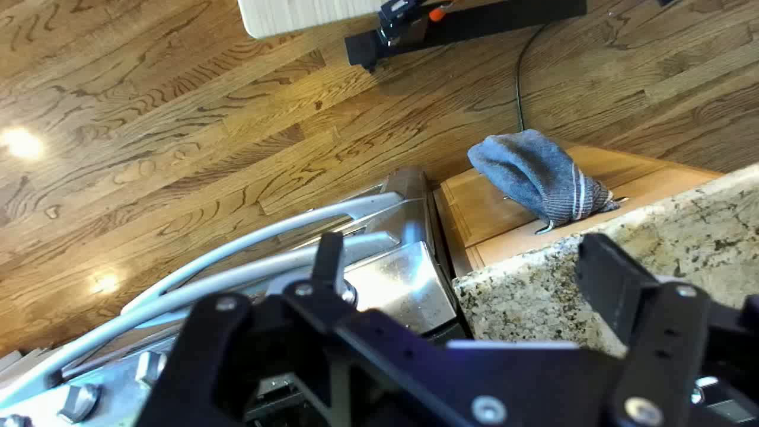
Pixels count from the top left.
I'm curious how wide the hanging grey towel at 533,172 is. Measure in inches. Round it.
4 in
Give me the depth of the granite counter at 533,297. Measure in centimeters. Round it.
50 cm
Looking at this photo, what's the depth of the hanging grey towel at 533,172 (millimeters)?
651 mm
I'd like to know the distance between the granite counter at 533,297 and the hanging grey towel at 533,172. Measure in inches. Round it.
9 in
